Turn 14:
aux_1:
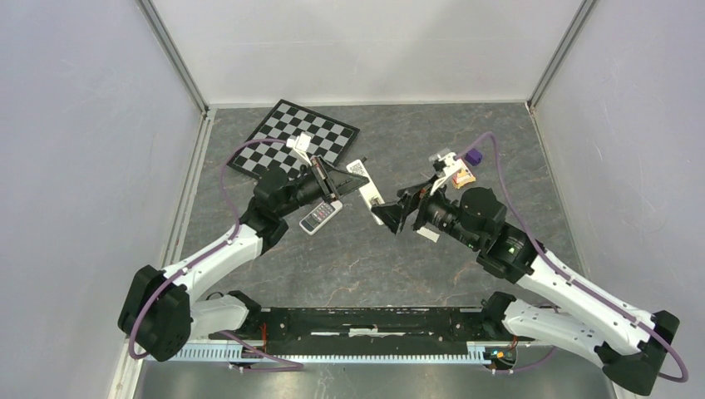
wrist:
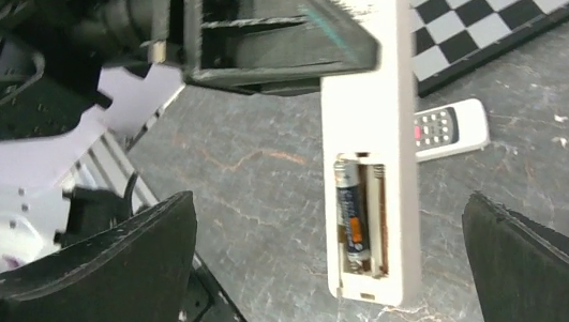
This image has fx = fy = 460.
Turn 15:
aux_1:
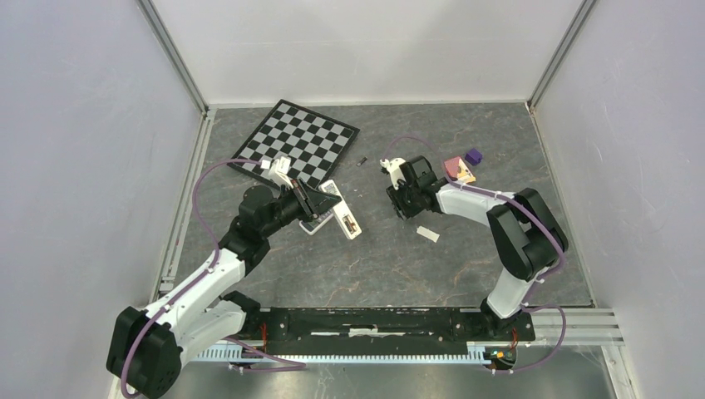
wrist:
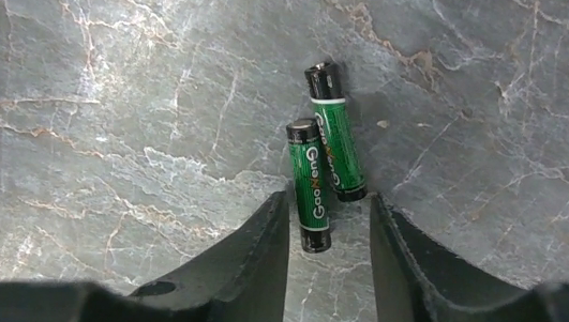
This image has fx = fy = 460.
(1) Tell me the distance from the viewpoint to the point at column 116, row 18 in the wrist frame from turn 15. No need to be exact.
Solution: 6 in
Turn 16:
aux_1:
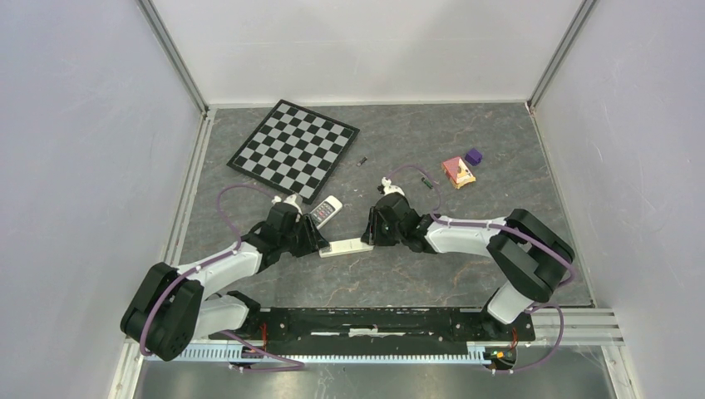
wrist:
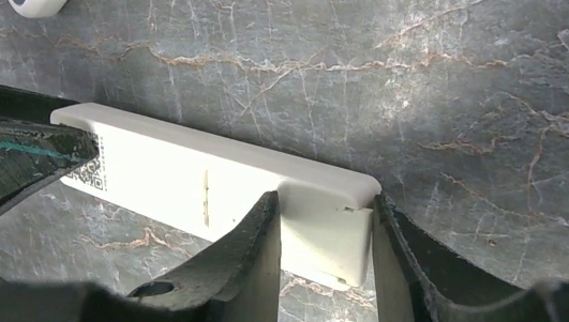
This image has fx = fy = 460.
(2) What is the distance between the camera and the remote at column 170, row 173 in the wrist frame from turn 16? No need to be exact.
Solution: 7 in
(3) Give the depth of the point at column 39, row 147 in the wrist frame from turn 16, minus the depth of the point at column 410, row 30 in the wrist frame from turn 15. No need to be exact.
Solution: 2 in
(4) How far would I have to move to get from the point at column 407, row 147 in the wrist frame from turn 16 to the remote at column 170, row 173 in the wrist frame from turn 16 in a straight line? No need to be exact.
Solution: 3 in
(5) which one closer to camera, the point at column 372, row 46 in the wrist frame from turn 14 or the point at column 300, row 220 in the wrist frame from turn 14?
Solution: the point at column 372, row 46 in the wrist frame from turn 14
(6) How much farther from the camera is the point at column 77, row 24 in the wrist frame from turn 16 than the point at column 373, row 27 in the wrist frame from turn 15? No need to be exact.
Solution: 3 in
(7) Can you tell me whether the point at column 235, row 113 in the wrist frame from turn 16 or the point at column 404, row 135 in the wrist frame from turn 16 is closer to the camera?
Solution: the point at column 404, row 135 in the wrist frame from turn 16
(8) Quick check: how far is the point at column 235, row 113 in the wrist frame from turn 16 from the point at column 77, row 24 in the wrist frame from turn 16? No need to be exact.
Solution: 4 in
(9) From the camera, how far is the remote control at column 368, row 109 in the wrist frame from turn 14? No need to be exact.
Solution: 7 in
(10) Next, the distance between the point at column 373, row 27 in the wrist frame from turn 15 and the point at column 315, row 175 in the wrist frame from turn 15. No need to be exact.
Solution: 2 in
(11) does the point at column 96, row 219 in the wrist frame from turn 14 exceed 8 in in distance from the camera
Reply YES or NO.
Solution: YES
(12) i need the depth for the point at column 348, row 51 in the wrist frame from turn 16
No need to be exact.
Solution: 6 in
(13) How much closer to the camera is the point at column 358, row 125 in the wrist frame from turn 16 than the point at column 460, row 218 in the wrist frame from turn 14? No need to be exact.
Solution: 10 in
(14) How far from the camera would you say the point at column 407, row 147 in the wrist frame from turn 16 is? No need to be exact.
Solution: 6 in
